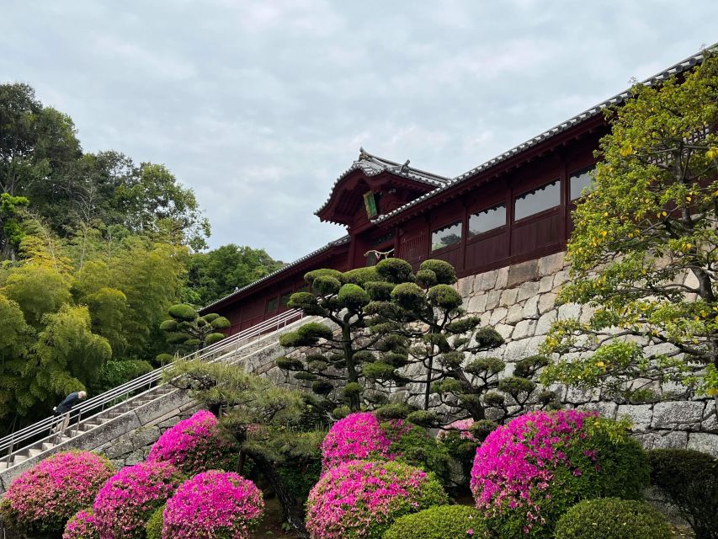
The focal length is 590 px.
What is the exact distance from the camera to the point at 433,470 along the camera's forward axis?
780 centimetres

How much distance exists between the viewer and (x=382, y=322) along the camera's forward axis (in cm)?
993

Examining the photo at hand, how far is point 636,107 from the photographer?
6.20 m

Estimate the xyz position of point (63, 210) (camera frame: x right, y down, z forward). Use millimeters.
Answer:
(-18246, -3665, 36188)

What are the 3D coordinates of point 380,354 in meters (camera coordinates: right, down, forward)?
(0.51, 1.95, 13.53)

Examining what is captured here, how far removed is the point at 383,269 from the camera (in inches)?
392

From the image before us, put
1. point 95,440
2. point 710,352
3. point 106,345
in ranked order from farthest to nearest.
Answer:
1. point 106,345
2. point 95,440
3. point 710,352

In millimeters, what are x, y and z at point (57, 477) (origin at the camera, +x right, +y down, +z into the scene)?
(-4982, 3430, 9688)

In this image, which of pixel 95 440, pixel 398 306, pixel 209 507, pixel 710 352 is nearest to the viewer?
pixel 710 352

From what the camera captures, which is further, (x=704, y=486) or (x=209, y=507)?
(x=209, y=507)

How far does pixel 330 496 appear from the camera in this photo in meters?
6.61

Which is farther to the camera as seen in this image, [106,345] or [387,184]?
[387,184]

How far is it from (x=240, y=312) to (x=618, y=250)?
75.5ft

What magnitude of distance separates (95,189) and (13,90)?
740 cm

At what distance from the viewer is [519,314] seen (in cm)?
1121

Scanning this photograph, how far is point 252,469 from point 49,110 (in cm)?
3451

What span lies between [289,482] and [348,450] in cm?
184

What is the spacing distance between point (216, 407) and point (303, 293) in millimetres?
2567

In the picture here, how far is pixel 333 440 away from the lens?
8.38 m

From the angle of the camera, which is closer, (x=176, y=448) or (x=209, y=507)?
(x=209, y=507)

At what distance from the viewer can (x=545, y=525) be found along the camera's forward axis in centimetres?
533

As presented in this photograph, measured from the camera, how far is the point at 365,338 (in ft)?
47.1

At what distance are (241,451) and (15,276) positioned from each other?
847 cm
